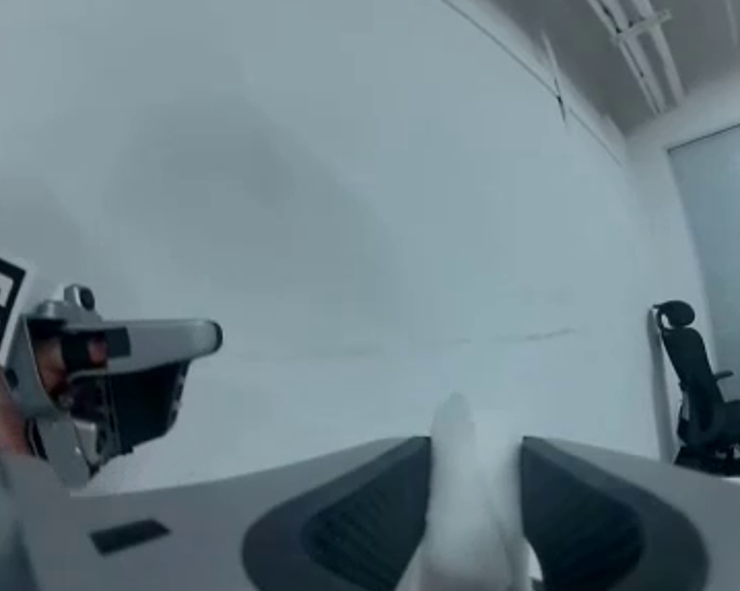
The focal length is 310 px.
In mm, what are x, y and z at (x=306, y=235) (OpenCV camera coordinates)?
(-94, -85, 464)

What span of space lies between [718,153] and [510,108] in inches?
72.66

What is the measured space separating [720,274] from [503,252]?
74.79 inches

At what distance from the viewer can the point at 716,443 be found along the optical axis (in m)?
0.844

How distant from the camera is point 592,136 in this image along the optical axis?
121.8 centimetres

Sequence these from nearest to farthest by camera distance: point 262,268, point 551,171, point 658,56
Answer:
point 262,268 < point 551,171 < point 658,56

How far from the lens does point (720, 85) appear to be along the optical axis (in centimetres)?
96.8

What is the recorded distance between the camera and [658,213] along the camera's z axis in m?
1.483

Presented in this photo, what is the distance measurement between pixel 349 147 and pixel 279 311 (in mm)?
300

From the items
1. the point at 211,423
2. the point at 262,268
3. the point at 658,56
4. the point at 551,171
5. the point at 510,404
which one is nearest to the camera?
the point at 211,423

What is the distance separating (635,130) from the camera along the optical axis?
1.590m

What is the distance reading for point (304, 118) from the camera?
0.491m

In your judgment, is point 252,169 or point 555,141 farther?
point 555,141

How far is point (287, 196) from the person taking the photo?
0.459 metres

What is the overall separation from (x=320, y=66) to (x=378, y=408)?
602mm

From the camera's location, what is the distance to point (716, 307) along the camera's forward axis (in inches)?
45.73

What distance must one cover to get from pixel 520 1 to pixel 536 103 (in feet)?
3.188

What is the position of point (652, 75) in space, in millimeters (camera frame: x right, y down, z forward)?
(1655, -1455, 1151)

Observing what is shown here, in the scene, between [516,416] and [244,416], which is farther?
[516,416]

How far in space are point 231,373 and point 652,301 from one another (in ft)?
6.510

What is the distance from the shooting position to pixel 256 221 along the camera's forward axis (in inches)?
17.09

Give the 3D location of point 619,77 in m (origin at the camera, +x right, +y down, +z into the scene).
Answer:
(1.886, -1.854, 1.647)
